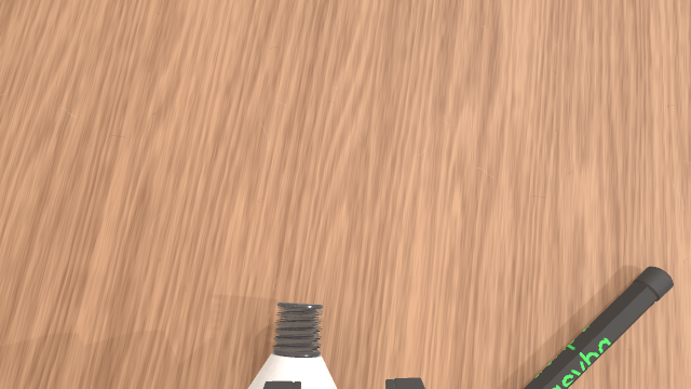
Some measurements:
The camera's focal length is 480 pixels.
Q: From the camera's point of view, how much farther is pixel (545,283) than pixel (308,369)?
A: roughly 3.6 cm
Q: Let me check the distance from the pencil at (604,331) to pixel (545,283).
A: roughly 2.6 cm
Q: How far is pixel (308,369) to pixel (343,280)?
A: roughly 4.2 cm
